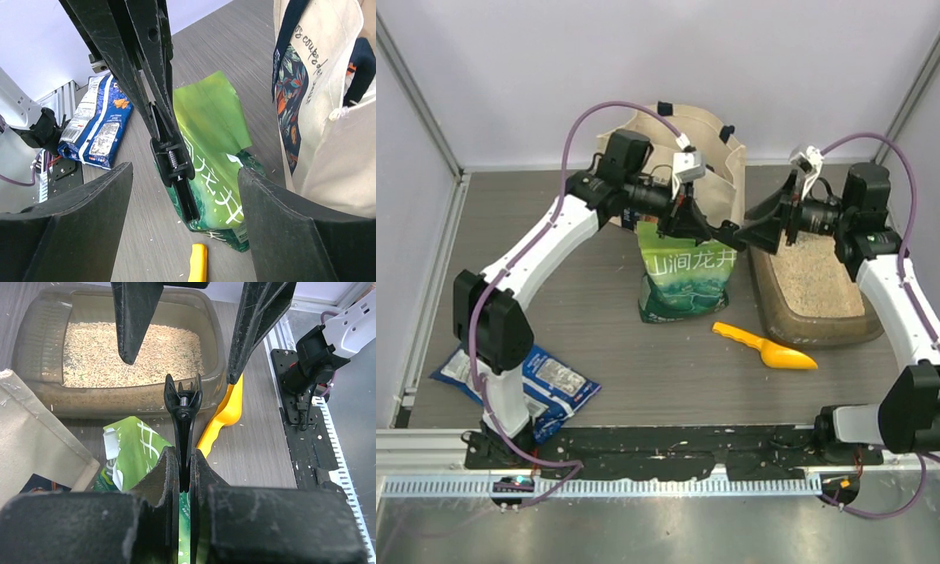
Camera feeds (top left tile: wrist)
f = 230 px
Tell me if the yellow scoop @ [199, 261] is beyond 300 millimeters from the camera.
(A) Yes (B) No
(A) Yes

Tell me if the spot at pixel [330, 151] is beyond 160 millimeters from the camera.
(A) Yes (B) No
(A) Yes

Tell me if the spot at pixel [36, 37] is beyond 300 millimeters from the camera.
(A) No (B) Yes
(B) Yes

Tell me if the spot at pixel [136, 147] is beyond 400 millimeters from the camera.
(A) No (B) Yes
(B) Yes

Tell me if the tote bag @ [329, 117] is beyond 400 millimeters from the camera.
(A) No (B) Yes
(A) No

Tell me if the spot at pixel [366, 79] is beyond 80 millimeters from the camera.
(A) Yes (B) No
(A) Yes

